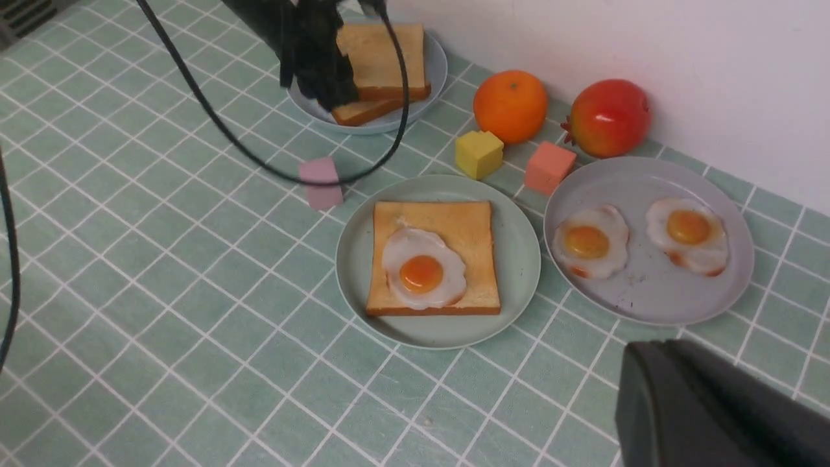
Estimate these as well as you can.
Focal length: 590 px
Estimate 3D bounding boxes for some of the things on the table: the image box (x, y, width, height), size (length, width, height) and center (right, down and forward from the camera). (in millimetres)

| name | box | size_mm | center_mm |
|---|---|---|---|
| gray plate | [544, 156, 210, 170] | [181, 174, 16] | [218, 3, 551] |
| orange block | [525, 141, 51, 55] | [38, 38, 35] | [135, -61, 588] |
| yellow block | [455, 130, 49, 50] | [38, 38, 35] | [65, -79, 603] |
| orange fruit | [473, 70, 75, 74] | [72, 58, 58] | [99, -124, 619] |

